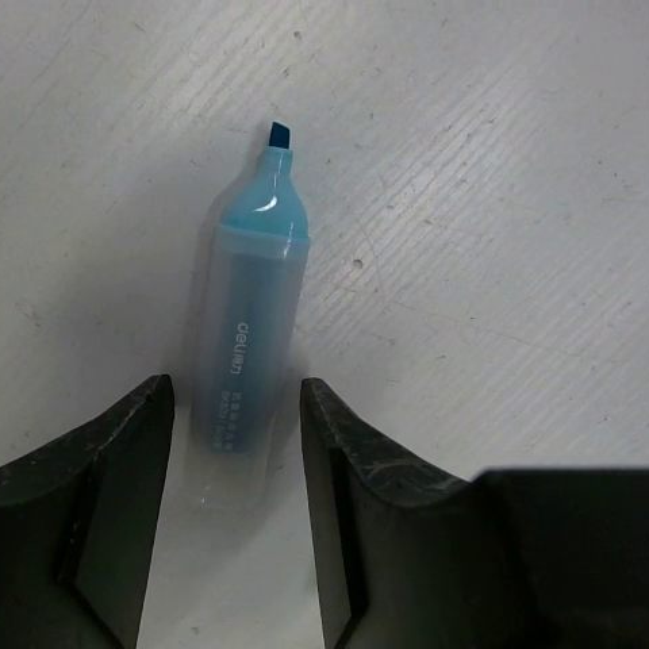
Does the blue highlighter at (246, 304) have a width larger than 0.05m?
=> No
How long does the blue highlighter at (246, 304) measure from end to end (meters)? Round it. Digits only.
=> 0.11
I want to know how far the worktop at (534, 203) is from the camera. I need it in meters. Round it. Digits only.
=> 0.14
What is the direct line distance between the blue highlighter at (246, 304) and the worktop at (534, 203) (meters)? Round it. Digits only.
=> 0.08
